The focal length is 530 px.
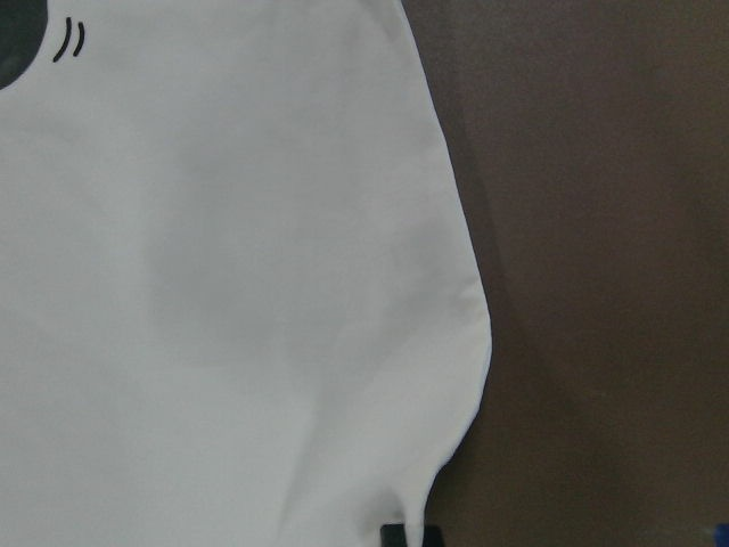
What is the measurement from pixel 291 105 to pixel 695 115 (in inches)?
6.23

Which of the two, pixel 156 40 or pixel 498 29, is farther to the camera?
pixel 156 40

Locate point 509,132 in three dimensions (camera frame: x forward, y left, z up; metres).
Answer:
(0.209, -0.057, 0.055)

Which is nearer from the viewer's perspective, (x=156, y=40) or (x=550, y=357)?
(x=550, y=357)

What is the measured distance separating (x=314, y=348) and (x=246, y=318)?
0.031 meters

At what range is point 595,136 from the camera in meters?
0.204

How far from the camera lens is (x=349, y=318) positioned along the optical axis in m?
0.211

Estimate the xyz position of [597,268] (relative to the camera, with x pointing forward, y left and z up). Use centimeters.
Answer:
(19.9, -8.8, 0.1)

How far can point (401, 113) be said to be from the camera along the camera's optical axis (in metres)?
0.214

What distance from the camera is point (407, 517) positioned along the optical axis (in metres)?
0.175

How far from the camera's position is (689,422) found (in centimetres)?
19.0

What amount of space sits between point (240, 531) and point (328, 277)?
0.107 m

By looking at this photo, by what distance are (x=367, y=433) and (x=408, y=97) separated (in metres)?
0.134

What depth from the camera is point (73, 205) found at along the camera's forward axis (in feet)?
0.767

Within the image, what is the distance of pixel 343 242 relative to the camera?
21.4 centimetres

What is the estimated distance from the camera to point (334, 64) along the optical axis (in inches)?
8.67

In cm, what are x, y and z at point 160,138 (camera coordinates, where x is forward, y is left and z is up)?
(23.1, 9.0, 5.8)

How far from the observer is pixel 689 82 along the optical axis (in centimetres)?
20.0

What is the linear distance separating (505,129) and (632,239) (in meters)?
0.064

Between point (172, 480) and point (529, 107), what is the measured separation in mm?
208

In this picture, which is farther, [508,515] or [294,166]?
[294,166]
